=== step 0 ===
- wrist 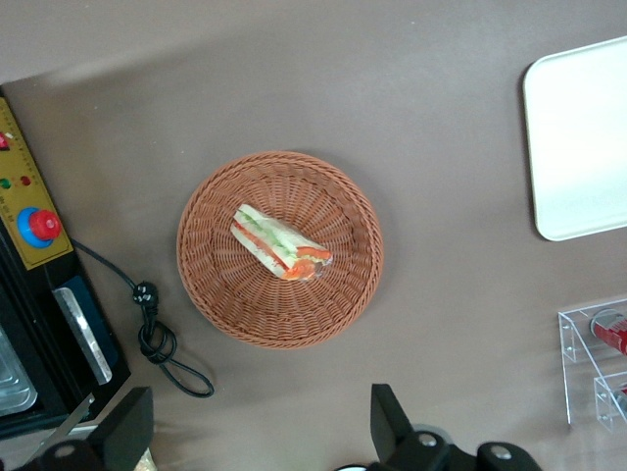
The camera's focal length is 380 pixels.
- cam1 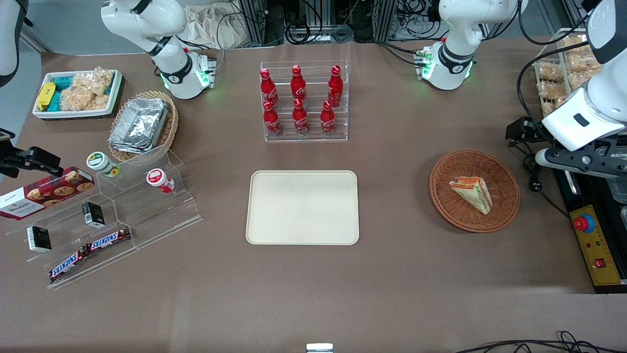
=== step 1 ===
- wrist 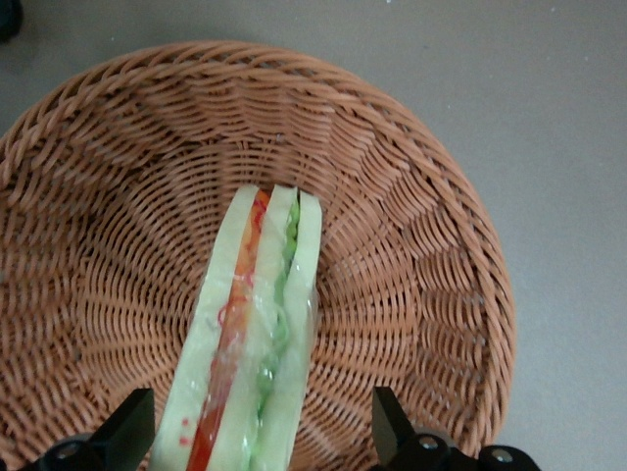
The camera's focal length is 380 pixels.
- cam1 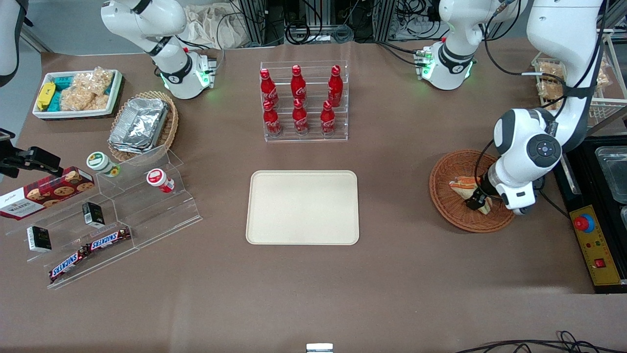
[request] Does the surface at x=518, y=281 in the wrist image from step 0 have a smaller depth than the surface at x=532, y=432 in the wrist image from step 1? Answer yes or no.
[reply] no
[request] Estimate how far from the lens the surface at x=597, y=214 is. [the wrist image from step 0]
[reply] 56.4 cm
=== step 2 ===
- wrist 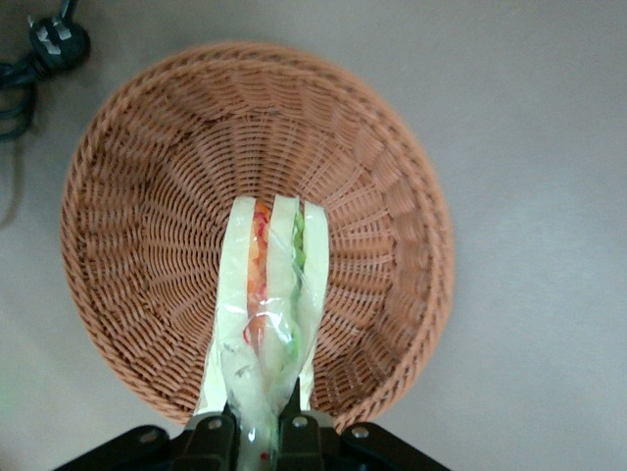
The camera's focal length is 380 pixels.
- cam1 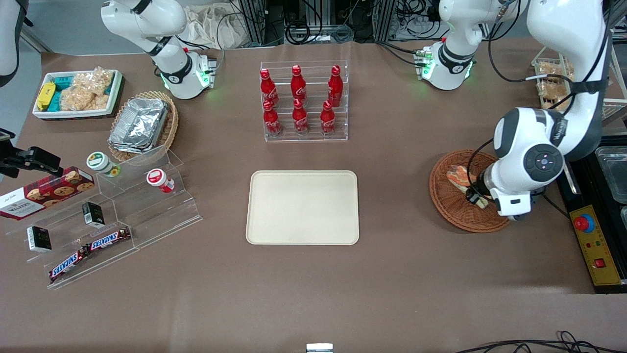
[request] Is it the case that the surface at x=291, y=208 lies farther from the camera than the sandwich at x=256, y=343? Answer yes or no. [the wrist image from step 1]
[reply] yes
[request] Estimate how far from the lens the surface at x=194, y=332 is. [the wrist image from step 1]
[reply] 16.9 cm
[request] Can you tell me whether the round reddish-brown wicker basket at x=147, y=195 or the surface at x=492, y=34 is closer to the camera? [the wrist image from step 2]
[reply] the surface at x=492, y=34
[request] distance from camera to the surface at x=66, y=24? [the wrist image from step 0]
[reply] 52.6 cm
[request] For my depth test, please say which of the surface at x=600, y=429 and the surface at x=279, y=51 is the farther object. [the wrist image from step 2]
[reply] the surface at x=600, y=429
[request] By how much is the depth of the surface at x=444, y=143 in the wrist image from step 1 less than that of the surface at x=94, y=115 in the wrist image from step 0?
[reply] 32.4 cm
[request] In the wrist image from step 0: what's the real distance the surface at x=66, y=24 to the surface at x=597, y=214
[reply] 81.1 cm
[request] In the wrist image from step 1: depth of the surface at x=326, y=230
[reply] 22.1 cm
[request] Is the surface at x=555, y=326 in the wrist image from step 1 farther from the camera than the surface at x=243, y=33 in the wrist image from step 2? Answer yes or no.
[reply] no
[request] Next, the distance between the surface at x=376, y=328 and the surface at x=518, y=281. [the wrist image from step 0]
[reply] 23.5 cm
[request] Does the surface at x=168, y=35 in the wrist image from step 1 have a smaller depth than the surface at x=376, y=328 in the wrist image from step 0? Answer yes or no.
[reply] yes
